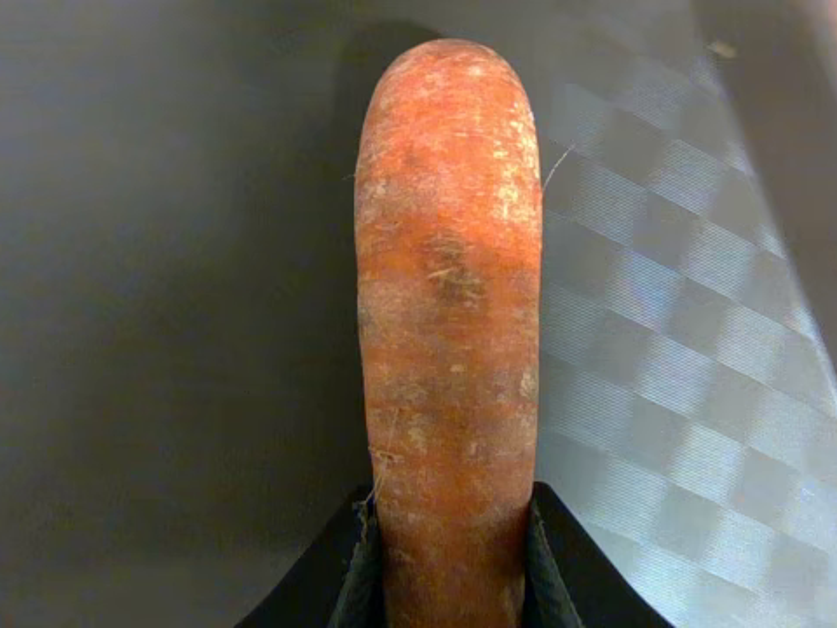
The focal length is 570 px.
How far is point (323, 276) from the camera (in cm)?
10.1
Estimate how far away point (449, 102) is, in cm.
7.8
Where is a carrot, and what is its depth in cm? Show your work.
Pixel: (447, 166)
Endpoints: (361, 334), (537, 334)
Size in the image = 537 - 361 = 176 px
True size: about 2.5 cm
Depth = focal length * true size / size in the image = 570 * 2.5 / 176 = 8.1 cm
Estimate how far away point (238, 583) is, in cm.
9.5
